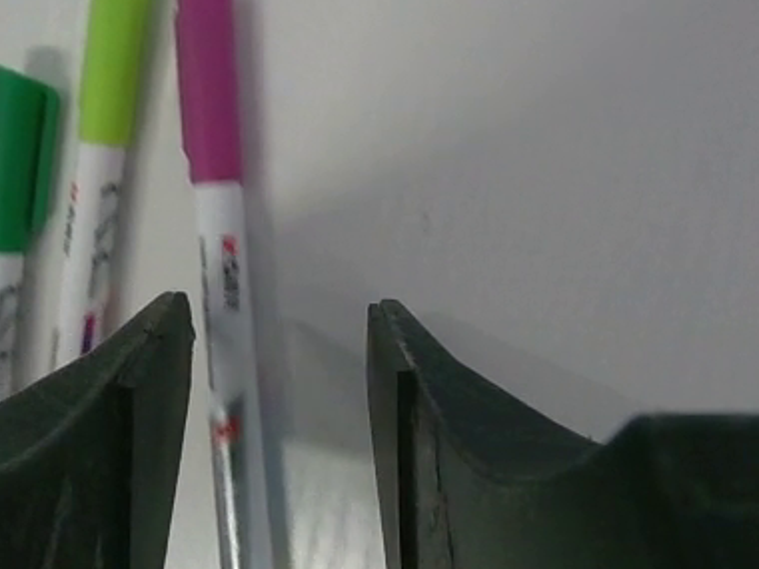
Suppose the purple cap near (x=204, y=2) is centered in the frame; which way should the camera turn to center the green cap near (x=18, y=132) instead, left or right? -> Left.
If I crop a thin strip at a time from the left side, which of the green cap near (x=18, y=132) or the purple cap near (x=204, y=2) stays in the picture longer? -> The purple cap.
